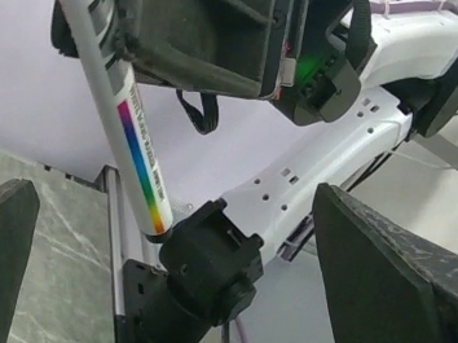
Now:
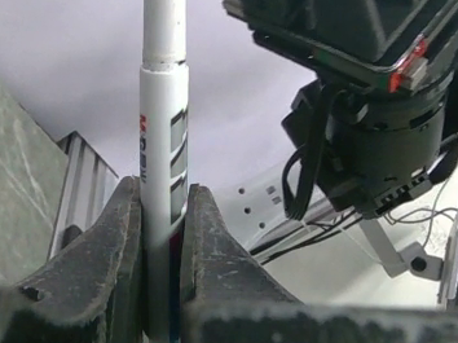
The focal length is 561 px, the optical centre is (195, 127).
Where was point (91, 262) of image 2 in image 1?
on the gripper
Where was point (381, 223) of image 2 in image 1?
[434, 126]
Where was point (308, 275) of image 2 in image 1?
[390, 194]
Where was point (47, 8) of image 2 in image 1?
[27, 71]
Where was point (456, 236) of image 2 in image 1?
out of view
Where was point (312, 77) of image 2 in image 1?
hidden
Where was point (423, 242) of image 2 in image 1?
out of view
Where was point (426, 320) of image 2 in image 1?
on the gripper
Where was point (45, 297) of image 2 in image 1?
on the gripper
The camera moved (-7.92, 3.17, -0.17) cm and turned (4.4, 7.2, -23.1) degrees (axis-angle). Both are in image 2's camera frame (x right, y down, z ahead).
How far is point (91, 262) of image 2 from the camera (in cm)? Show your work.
Same point in image 1: it moves with the camera, so can't triangulate
Depth by eye ≈ 8.9 cm
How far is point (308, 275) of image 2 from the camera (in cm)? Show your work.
Same point in image 1: (390, 194)
Lens distortion: small
Corrected for the turn = (390, 194) rotated by (-4.4, -7.2, 23.1) degrees = (269, 291)
Shift in x = 269 - 308 = -39 px
Pixels from centre = 269 - 195 = 74 px
Depth = (focal length * move right - pixels from centre * move ahead) / shift = (561 * (-7.92) - 74 * (-0.17)) / (-39) = (-4443.12 - (-12.58)) / (-39) = -4430.54 / (-39) = 113.6 cm
